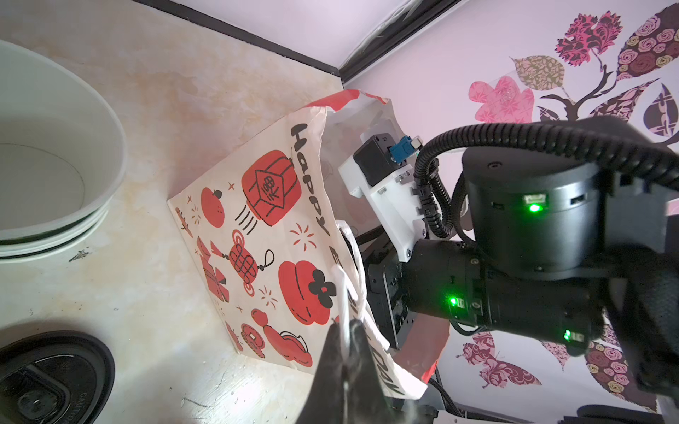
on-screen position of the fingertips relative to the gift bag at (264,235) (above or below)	Below.
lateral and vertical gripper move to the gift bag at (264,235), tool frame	Left: 0.064 meters, down: 0.025 meters.
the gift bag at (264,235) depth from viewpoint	0.200 meters.
